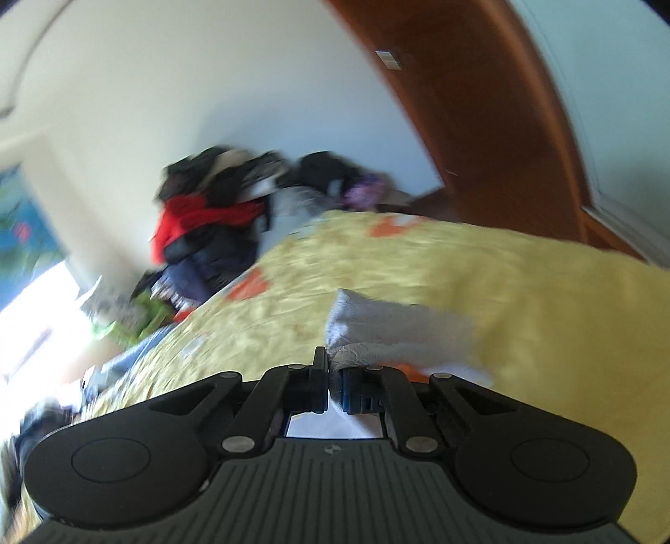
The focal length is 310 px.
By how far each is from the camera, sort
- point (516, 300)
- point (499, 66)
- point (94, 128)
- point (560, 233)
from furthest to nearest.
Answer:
point (94, 128)
point (499, 66)
point (560, 233)
point (516, 300)

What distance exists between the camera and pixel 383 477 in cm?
4.7

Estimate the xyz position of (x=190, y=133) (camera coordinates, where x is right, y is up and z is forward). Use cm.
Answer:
(-96.7, 101.8, 183.1)

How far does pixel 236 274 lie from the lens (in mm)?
1502

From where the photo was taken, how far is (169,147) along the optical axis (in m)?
1.90

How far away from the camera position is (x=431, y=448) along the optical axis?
55mm

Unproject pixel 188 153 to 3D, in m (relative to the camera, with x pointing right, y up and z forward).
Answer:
(-0.998, 0.894, 1.905)

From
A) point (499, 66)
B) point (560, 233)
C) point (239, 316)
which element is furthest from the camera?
point (499, 66)

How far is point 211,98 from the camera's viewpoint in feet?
5.57

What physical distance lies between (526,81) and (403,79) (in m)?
0.80

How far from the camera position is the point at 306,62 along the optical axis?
153.0 centimetres

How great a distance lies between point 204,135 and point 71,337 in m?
1.83

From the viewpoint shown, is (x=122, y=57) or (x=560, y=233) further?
(x=122, y=57)

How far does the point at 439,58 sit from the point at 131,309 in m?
2.69

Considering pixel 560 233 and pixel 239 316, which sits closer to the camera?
pixel 239 316

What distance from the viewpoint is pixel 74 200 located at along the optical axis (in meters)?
2.13

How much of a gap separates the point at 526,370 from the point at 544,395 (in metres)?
0.02

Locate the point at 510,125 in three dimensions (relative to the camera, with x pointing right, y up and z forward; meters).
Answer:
(1.106, 0.952, 1.514)

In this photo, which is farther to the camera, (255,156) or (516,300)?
(255,156)

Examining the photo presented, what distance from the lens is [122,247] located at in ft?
7.93

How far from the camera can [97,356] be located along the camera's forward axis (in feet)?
6.17

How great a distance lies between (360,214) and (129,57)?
8.104ft

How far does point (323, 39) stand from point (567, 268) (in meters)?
1.92
